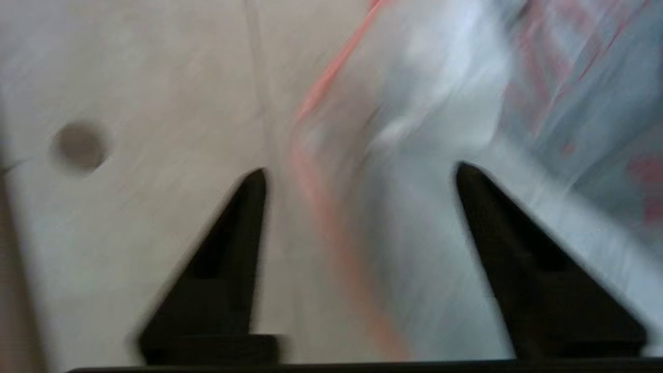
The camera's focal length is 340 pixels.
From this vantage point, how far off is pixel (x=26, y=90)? approximately 402 millimeters
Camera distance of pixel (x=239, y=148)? approximately 424 millimeters
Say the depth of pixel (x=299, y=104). approximately 433 millimeters
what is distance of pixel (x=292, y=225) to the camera approximately 427 millimeters
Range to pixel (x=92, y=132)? approximately 410 millimeters
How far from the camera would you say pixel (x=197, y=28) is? approximately 419 millimeters
